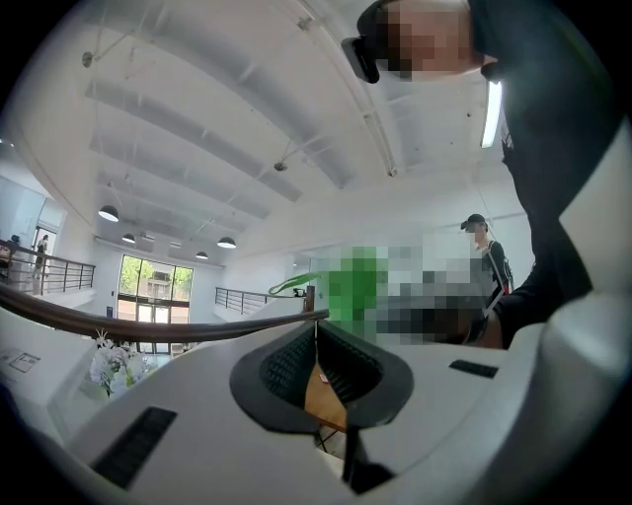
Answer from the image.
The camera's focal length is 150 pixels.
Depth estimate for pixel <248, 227>, please. -> It's 17 feet away.
Depth estimate for pixel <244, 327>, please. -> It's 2 feet away.
Depth estimate for pixel <406, 121>, please. -> It's 5 feet away.
Depth estimate for pixel <263, 239>, please. -> It's 15 feet away.
Depth estimate for pixel <246, 298>, please. -> It's 15 feet away.
Depth estimate for pixel <243, 233>, please. -> It's 17 feet away.
How far back from the lens is pixel <270, 198>? -> It's roughly 13 feet from the lens.
